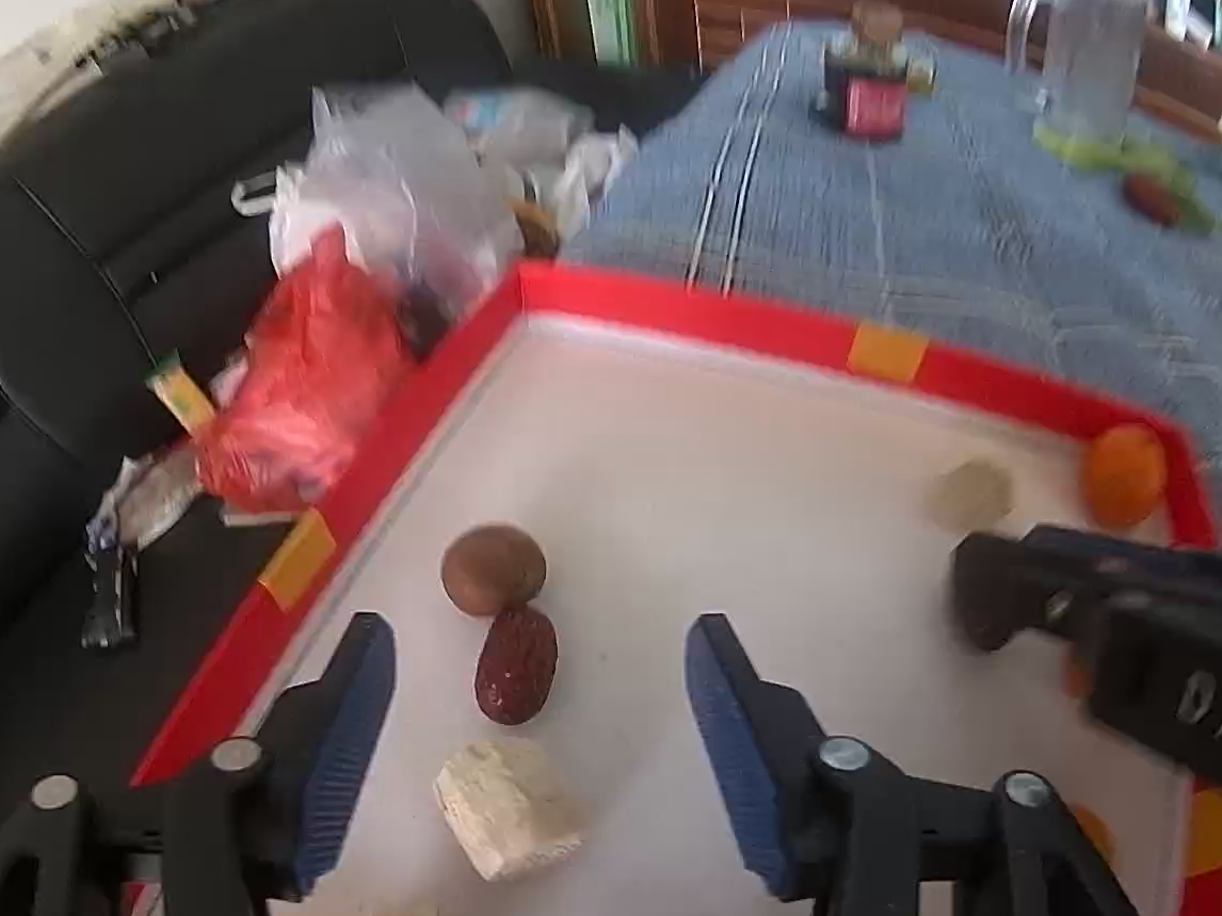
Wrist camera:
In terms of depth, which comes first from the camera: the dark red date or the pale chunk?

pale chunk

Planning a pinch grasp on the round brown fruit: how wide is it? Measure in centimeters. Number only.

2.6

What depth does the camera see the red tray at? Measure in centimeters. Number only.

22.2

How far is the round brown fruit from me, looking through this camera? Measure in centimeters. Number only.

15.6

